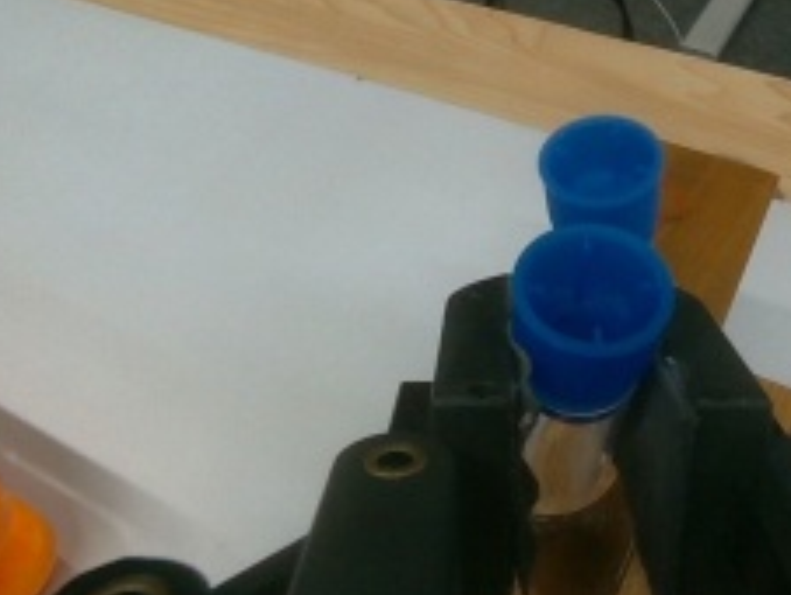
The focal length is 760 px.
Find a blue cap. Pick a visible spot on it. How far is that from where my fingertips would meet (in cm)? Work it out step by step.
Where the fingertips would meet: at (552, 347), depth ≈ 11.2 cm
Blue cap: at (593, 281), depth ≈ 8.7 cm
Ahead = object depth − fingertip depth = 8.7 − 11.2 = -2.5 cm
Right of the fingertips ≈ 0.3 cm
Down from the fingertips ≈ -0.9 cm
Straight-line distance = √(ahead² + right² + down²) = √((-2.5)² + 0.3² + (-0.9)²) = 2.7 cm
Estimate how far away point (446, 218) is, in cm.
26.6
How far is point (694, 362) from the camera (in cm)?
8.1
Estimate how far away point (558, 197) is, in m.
0.08
